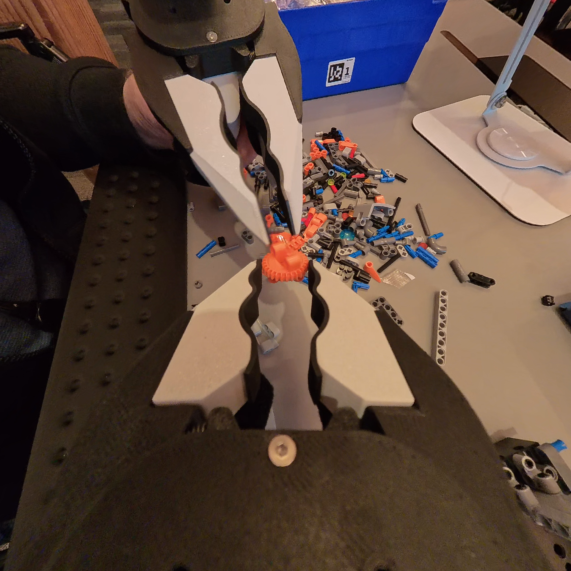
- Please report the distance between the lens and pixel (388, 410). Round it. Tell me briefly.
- Along the camera's viewing axis, pixel (388, 410) is 0.06 meters out.
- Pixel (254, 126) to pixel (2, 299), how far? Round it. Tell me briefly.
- Pixel (2, 299) lies at a distance from pixel (254, 126) of about 0.24 meters.
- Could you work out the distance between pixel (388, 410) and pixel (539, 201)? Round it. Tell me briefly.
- Pixel (388, 410) and pixel (539, 201) sit about 0.37 meters from each other.
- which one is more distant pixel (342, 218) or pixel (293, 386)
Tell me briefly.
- Of pixel (342, 218) and pixel (293, 386), the one sitting further away is pixel (342, 218).
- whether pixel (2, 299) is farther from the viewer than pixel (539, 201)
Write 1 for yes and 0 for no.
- 0
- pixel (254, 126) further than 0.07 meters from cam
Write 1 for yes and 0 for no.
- 1
